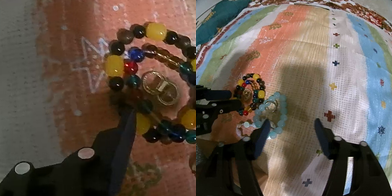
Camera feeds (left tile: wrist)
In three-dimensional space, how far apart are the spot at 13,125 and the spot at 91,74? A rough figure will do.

About 7 cm

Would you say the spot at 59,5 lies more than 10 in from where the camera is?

No

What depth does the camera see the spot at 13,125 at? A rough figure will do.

About 14 cm

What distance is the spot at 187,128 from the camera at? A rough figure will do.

About 14 cm

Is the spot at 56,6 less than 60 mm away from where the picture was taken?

No

